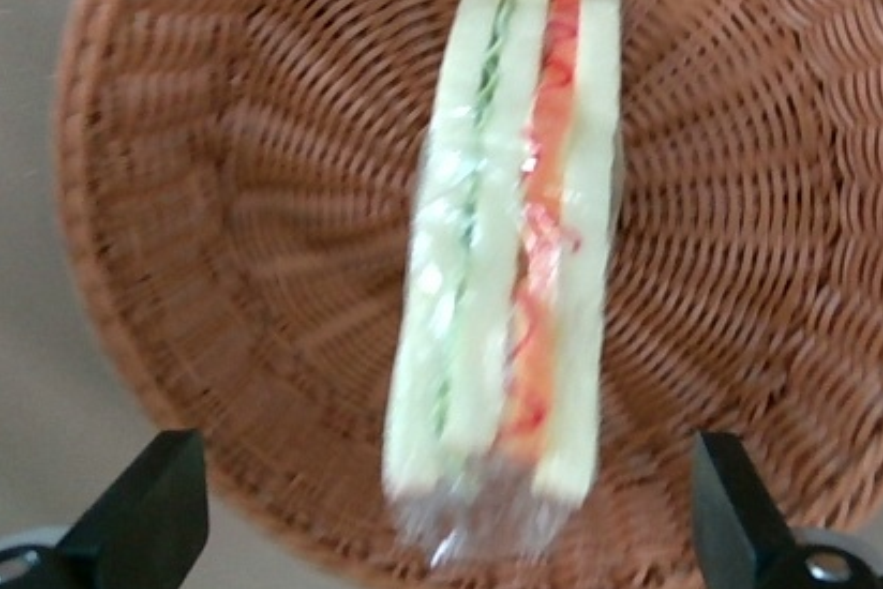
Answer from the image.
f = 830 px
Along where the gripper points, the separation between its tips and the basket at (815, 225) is 4.7 inches.
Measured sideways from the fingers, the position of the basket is 4.4 inches to the right.
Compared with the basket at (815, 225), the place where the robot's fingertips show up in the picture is lower.
